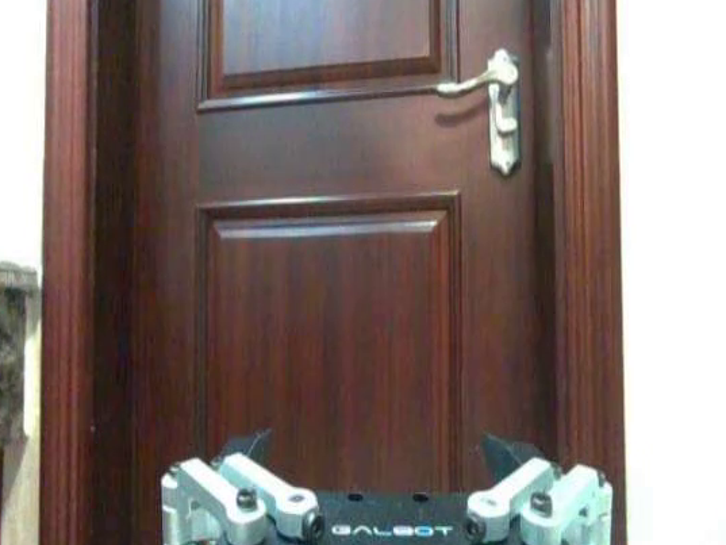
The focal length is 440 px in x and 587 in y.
<question>Work out whether point (2, 133) or point (630, 218) is the more distant one.</question>
<answer>Point (2, 133).</answer>
<question>Looking at this photo, what's the depth of point (154, 530)?</question>
<answer>About 72 centimetres.</answer>
<question>Looking at this photo, what's the depth of point (345, 275)?</question>
<answer>About 71 centimetres.</answer>
<question>Judge whether point (110, 91) lies more than 50 centimetres away from the camera. Return a boolean.</question>
<answer>True</answer>
<question>Checking: how far is point (33, 472) from my camera right now?</question>
<answer>About 67 centimetres.</answer>
<question>Along the viewing direction, how far away is point (425, 391)?</question>
<answer>About 68 centimetres.</answer>
